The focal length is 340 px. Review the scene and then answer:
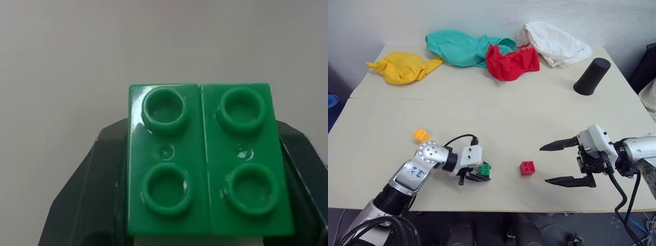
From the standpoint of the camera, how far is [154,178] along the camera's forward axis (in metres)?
0.07

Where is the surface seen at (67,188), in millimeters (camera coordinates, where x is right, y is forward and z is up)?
(-19, 68, -13)

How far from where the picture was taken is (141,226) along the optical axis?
0.07m

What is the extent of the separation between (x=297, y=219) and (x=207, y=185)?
18mm

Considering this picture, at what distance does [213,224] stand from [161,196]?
11 mm

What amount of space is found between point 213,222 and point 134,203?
0.053 ft

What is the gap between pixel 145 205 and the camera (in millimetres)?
70

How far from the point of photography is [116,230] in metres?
0.06

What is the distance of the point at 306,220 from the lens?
65 mm

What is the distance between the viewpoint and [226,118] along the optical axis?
2.82 inches

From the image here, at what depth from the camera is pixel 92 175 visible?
0.07 m

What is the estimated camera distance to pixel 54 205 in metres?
0.07

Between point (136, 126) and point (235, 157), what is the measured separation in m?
0.02

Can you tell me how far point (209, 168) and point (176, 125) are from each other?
11 mm

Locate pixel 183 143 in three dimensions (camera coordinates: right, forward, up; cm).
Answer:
(0.4, 7.3, -0.4)

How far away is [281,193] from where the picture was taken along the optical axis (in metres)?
0.07

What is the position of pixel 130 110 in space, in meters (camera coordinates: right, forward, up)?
(-0.008, 0.077, 0.003)
